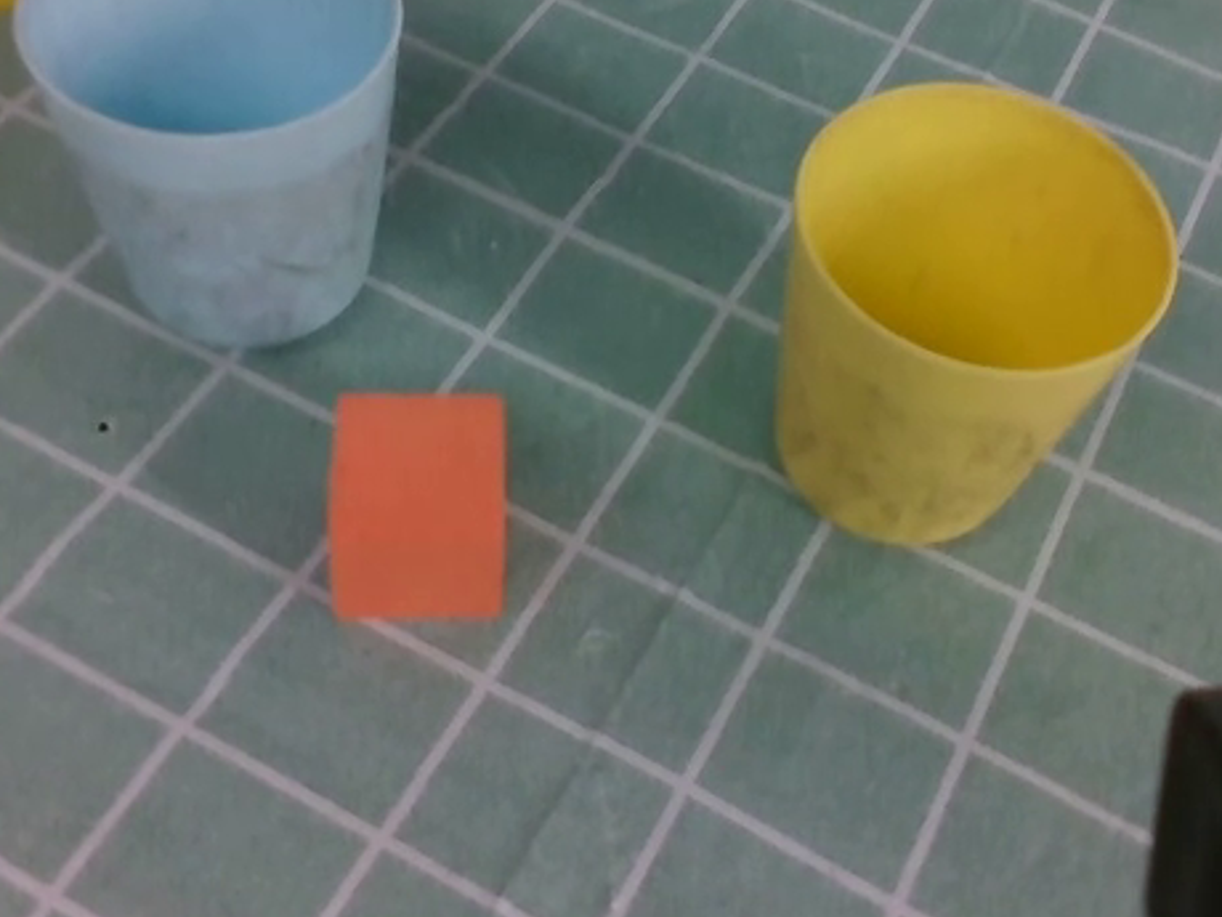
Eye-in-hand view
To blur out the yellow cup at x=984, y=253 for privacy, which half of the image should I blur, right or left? right
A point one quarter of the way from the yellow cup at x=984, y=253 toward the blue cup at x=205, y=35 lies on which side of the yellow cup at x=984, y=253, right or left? left
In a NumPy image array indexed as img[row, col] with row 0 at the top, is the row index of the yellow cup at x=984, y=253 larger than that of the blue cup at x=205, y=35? yes
